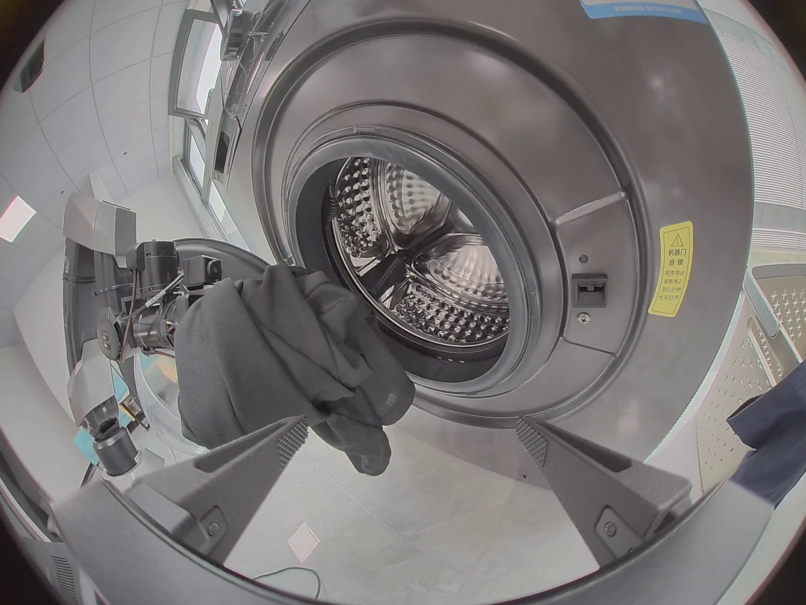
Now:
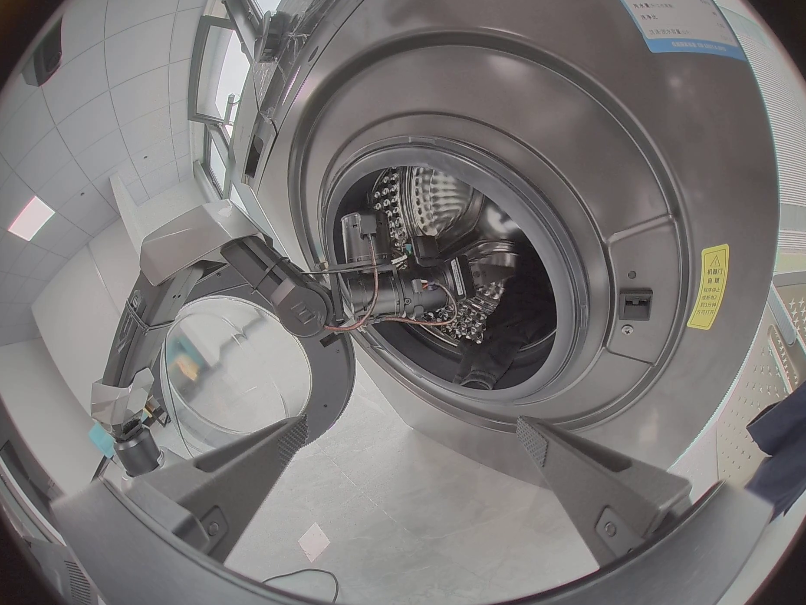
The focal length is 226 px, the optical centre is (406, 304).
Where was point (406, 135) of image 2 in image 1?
[352, 126]
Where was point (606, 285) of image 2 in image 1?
[558, 270]
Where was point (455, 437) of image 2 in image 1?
[430, 431]
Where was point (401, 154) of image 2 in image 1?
[348, 145]
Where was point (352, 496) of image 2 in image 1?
[331, 492]
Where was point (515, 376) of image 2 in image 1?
[478, 368]
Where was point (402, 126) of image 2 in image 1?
[349, 118]
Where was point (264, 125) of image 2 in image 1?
[229, 121]
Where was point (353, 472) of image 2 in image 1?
[333, 468]
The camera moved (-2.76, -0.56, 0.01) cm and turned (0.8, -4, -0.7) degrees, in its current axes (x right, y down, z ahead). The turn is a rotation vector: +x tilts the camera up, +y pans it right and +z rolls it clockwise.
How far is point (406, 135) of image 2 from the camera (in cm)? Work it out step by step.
Match in image 1: (352, 126)
Lens distortion: too large to triangulate
Depth ≈ 13.9 cm
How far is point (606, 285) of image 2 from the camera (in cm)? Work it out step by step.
Match in image 1: (558, 270)
Lens distortion: too large to triangulate
Depth ≈ 11.4 cm
